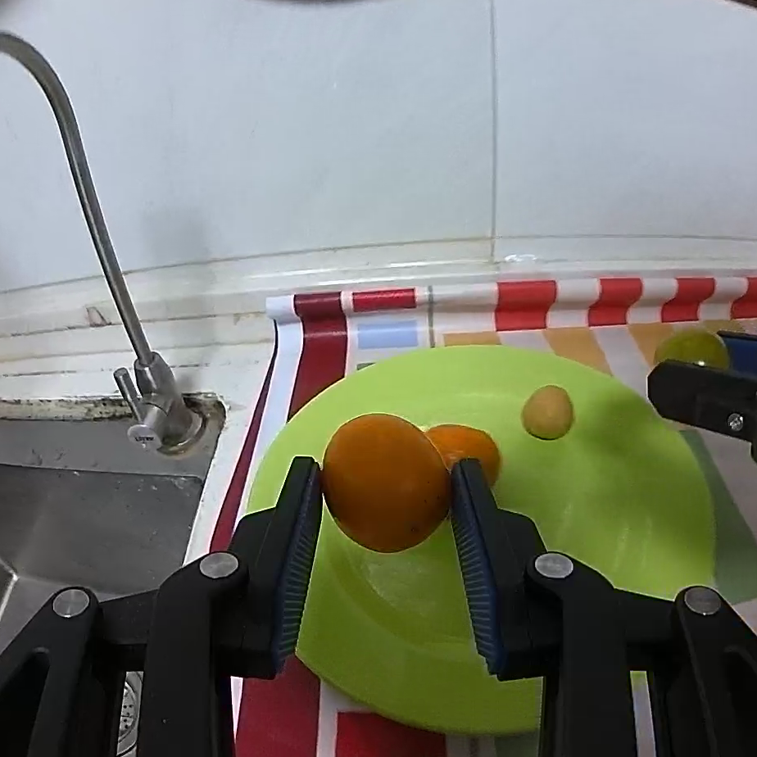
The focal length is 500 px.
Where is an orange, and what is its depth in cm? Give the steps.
Location: (383, 473)
Edges: (352, 418), (415, 544)
Size in the image = sqrt((415 - 352)**2 + (544 - 418)**2) = 141 px
Real size ~ 3.4 cm
Distance from the camera = focal length * real size / size in the image = 500 * 3.4 / 141 = 12.1 cm
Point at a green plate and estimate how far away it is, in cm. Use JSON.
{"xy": [616, 495], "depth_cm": 22.3}
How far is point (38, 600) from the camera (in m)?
0.21
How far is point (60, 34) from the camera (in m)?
0.23
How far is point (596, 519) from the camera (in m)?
0.21
